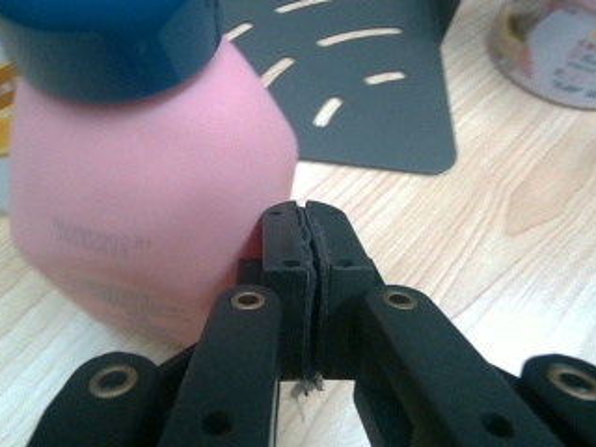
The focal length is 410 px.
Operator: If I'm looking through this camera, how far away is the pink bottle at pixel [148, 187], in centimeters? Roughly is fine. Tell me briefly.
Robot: Roughly 9 cm.
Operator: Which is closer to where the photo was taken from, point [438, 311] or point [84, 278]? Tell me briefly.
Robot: Closer: point [438, 311]
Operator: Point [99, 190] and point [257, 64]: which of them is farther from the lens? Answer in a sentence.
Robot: That would be point [257, 64].
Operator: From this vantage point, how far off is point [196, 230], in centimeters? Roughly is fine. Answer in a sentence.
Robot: The depth is 9 cm.
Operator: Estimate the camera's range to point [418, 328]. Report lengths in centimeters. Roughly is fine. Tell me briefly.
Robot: Roughly 7 cm.
